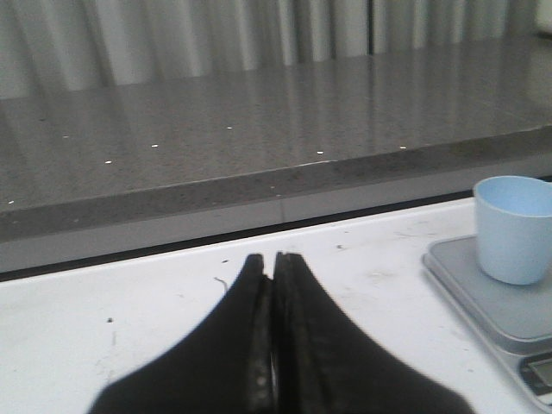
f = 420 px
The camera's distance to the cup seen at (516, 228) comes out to 36.1 centimetres.
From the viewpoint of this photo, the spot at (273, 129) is 67.9 centimetres away.
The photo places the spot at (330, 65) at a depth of 108.7 centimetres.
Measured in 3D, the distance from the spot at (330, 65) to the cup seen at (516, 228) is 80.7 centimetres.
